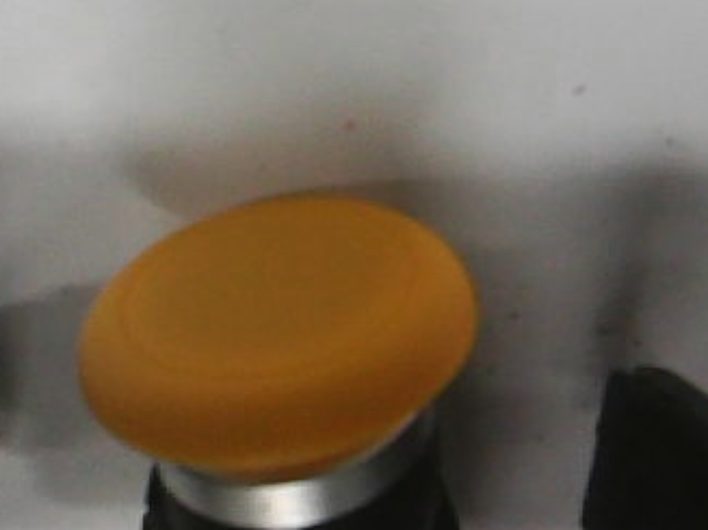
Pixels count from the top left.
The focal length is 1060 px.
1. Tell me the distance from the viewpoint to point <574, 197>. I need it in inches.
roughly 4.7 in
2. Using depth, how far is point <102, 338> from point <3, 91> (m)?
roughly 0.029 m
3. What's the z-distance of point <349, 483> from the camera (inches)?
roughly 3.8 in
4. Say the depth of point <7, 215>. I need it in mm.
roughly 113 mm
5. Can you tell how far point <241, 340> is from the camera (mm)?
roughly 93 mm
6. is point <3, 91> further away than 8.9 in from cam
no
